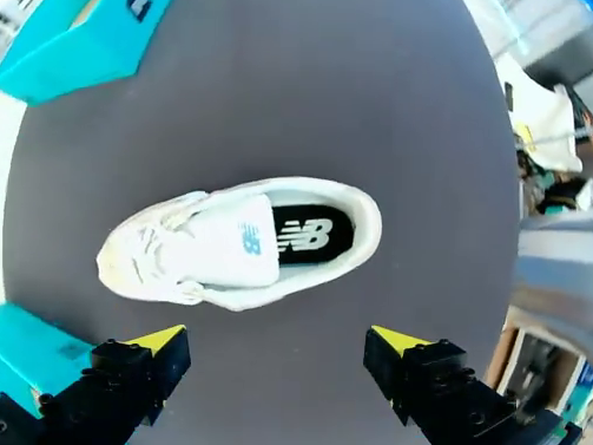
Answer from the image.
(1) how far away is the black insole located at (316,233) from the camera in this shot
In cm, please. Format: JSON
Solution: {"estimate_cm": 23.0}
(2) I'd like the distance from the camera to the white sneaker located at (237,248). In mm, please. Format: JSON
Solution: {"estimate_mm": 180}
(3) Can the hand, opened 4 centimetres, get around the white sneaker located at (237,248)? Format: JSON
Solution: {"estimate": false}
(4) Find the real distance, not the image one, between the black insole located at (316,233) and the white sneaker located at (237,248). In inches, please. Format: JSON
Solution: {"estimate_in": 3.3}
